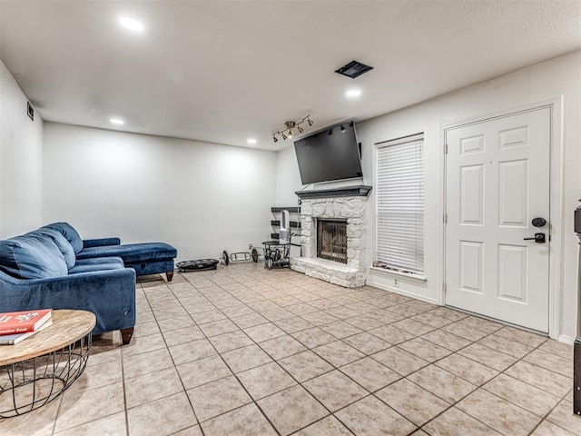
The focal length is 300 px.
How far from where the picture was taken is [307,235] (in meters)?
5.48

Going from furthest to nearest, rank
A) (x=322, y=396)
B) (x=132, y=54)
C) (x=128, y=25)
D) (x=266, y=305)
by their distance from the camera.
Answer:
1. (x=266, y=305)
2. (x=132, y=54)
3. (x=128, y=25)
4. (x=322, y=396)

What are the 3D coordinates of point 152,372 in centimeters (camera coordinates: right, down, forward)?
(-96, 108, 206)

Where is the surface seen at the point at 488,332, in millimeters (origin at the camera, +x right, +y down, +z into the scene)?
(1837, 1064, 2734)

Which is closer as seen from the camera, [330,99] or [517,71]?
[517,71]

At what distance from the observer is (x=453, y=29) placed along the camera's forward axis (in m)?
2.19

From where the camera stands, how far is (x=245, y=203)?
6.47 metres

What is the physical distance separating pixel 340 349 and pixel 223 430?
3.79ft

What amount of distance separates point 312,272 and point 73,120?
4450 mm

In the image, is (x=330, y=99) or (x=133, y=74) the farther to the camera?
(x=330, y=99)

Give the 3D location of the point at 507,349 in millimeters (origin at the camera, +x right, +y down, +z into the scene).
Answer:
(1772, 1074, 2416)

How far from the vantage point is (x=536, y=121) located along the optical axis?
8.85ft

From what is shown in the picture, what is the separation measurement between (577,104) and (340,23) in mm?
2120

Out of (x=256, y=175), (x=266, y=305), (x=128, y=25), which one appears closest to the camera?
(x=128, y=25)

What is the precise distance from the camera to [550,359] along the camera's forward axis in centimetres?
225

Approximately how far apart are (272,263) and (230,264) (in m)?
0.98

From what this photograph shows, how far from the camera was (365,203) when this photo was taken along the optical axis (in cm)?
445

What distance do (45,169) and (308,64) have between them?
175 inches

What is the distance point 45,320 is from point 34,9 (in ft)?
6.80

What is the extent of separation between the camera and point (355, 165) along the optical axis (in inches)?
177

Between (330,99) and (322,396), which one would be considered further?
(330,99)

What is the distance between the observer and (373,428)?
1532mm

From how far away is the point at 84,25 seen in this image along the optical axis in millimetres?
2184
